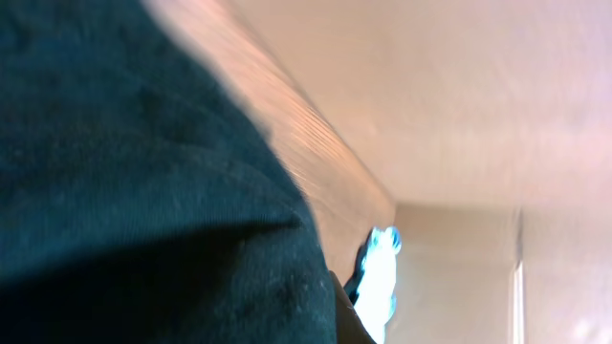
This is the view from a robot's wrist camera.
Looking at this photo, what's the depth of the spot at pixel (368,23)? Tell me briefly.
Roughly 360 millimetres.
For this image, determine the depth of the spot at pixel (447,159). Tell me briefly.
Around 713 millimetres.
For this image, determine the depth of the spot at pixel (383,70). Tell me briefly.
The camera is 441 millimetres from the spot at pixel (383,70).
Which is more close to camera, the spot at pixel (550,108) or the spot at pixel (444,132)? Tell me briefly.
That's the spot at pixel (550,108).
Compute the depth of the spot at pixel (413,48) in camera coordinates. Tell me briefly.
That's 381 millimetres.
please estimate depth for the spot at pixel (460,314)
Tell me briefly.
Somewhere near 1027 millimetres.
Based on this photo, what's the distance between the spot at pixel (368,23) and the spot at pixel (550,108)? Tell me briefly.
299 millimetres or so.
